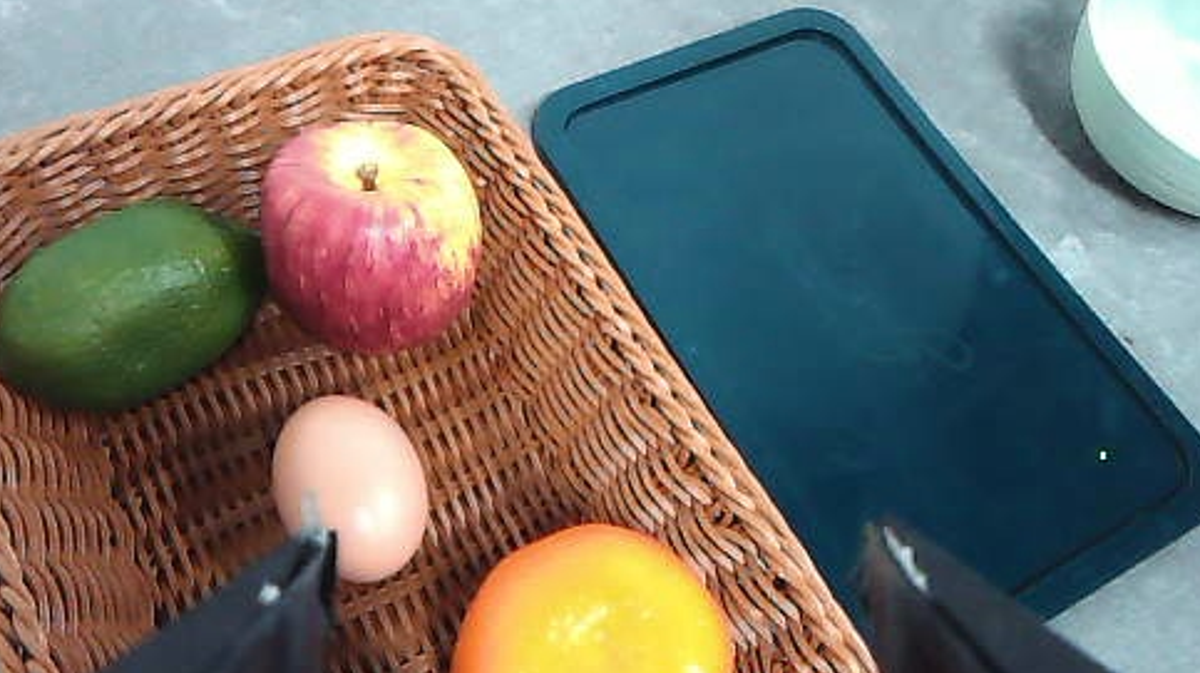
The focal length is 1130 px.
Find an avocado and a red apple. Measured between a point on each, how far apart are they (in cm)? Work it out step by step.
Avocado: at (118, 311), depth: about 33.7 cm
Red apple: at (371, 207), depth: about 34.3 cm
Difference across the image: about 8.0 cm
Depth difference = 34.3 - 33.7 = 0.6 cm
Distance = sqrt(difference across the image^2 + depth difference^2) = sqrt(8.0^2 + 0.6^2) = 8.0 cm
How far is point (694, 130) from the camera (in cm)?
48.2
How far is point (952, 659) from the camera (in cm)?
10.0
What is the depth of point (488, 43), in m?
0.496
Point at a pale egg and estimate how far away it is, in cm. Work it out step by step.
Position in the image: (349, 473)
Opposite edges: (286, 425), (419, 545)
Span in the image = sqrt((419 - 286)^2 + (545 - 425)^2) = 179 px
True span: about 5.4 cm
Depth = focal length * true span / span in the image = 1130 * 5.4 / 179 = 34.1 cm
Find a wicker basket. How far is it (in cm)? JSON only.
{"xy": [547, 413], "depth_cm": 38.5}
